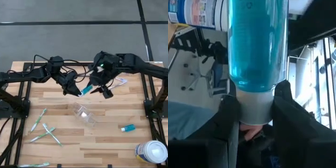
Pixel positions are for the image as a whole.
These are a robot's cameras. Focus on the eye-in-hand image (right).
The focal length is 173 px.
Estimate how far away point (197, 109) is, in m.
0.927
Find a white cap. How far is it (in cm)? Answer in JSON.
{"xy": [255, 106], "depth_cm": 9.4}
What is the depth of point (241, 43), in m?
0.087
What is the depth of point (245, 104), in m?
0.095
